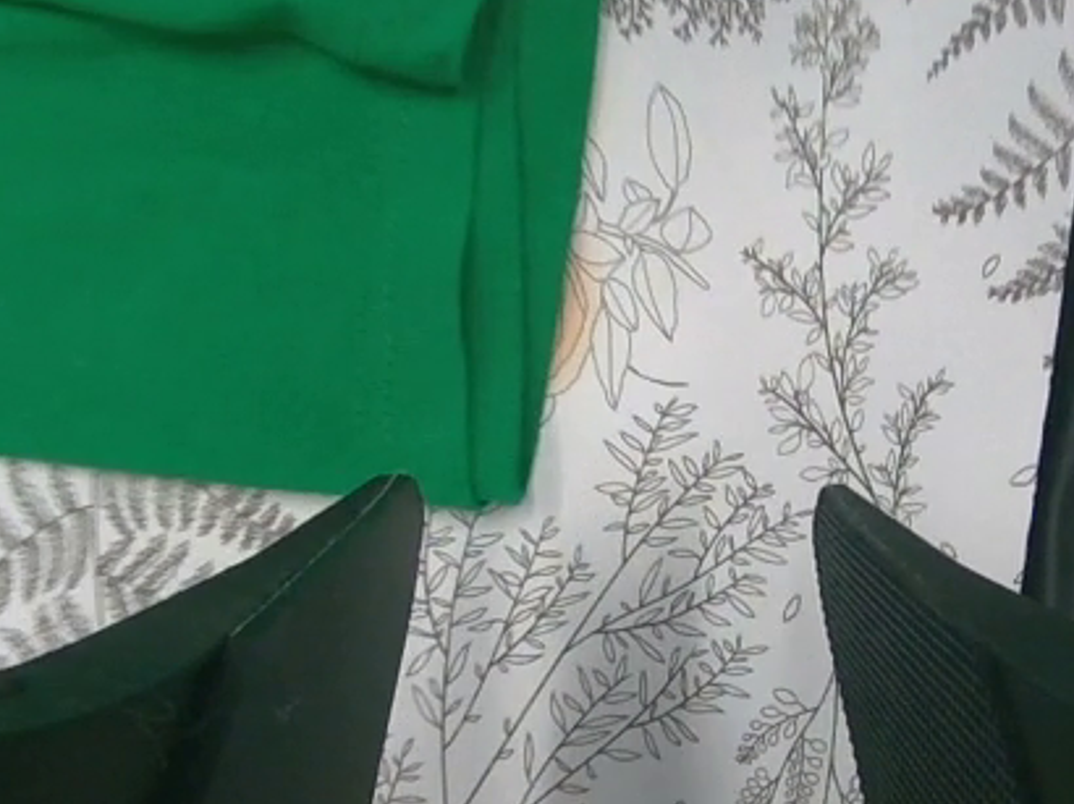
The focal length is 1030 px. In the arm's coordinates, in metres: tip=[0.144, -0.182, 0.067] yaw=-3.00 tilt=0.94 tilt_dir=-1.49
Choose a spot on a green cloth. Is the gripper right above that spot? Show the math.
Green cloth: at (200, 40)
Going straight down, the gripper lands at: (591, 487)
Error right in the image ≈ -0.076 m
Error up in the image ≈ 0.085 m
Image right, in the arm's axes = (cos(yaw), sin(yaw)) = (cos(-3.00), sin(-3.00)) = (-0.990, -0.141)
Image up, in the arm's axes = (-sin(yaw), cos(yaw)) = (0.141, -0.990)
Move = error right × image right + error up × image up = -0.076 × (-0.990, -0.141) + 0.085 × (0.141, -0.990) = (0.087, -0.073) m
New position = tip + move = (0.144, -0.182) + (0.087, -0.073) = (0.231, -0.255) m
Length of the move = √(0.087² + (-0.073)²) = 0.114 m
Lined up (within 0.02 m)? 0.114 ≥ 0.02, so no
